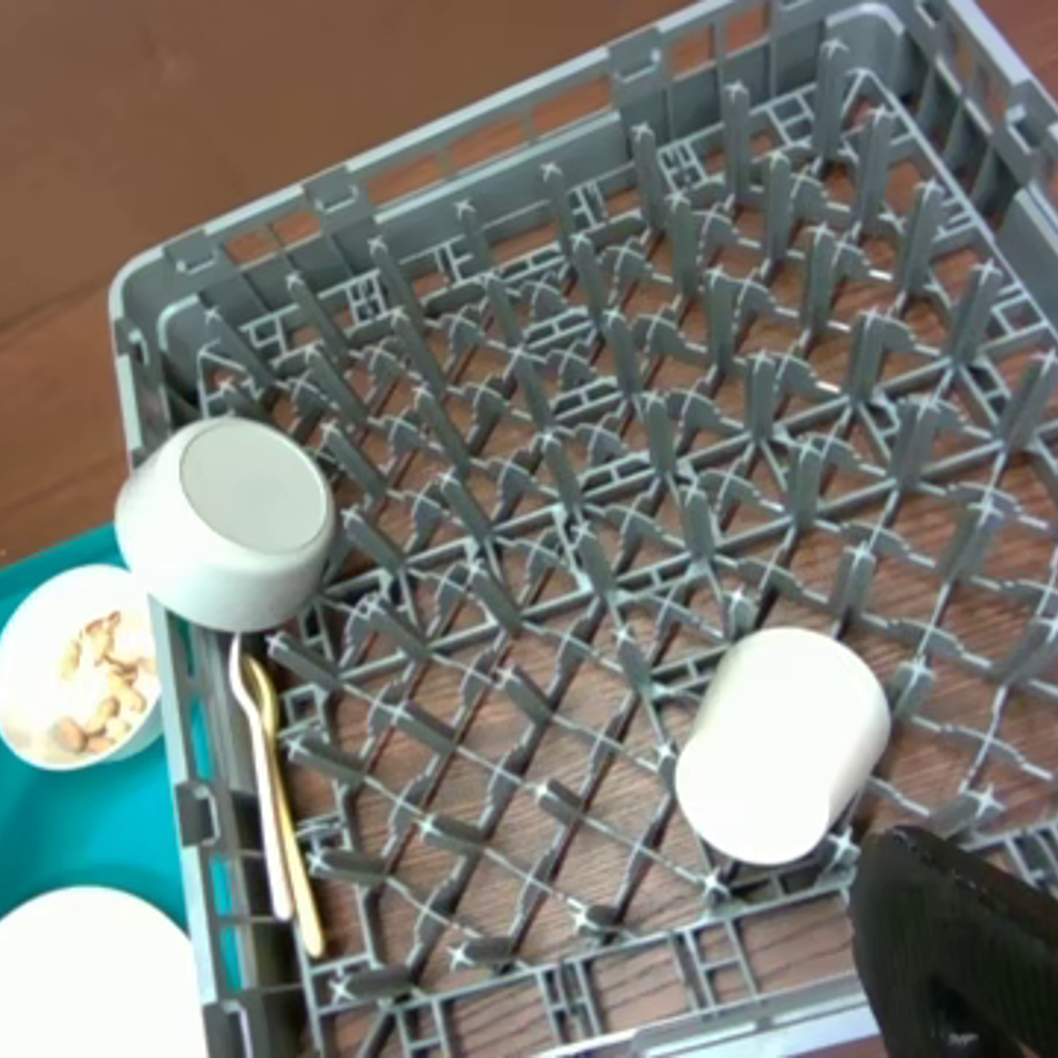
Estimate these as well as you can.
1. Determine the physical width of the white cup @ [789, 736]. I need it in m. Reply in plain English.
To fit around the white cup @ [789, 736], the fingers should spread 0.065 m.
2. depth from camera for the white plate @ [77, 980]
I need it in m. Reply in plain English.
In this image, the depth of the white plate @ [77, 980] is roughly 0.519 m.
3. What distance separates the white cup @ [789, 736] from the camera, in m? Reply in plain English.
In camera coordinates, the white cup @ [789, 736] has a depth of 0.351 m.
